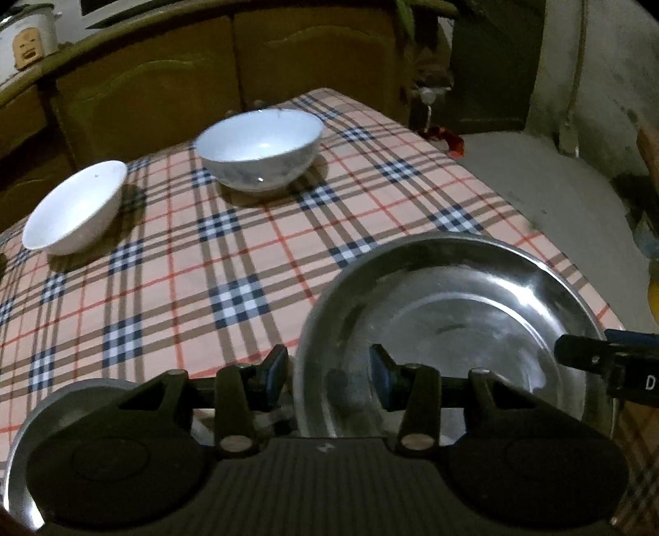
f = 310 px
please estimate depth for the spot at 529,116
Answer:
154.6 cm.
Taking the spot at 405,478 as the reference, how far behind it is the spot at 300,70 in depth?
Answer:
46.4 cm.
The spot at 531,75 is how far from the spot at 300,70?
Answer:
177.4 cm.
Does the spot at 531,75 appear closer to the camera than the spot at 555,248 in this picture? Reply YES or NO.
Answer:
NO.
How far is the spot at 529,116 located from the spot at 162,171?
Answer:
222.2 cm.
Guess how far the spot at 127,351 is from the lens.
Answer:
18.9 cm.
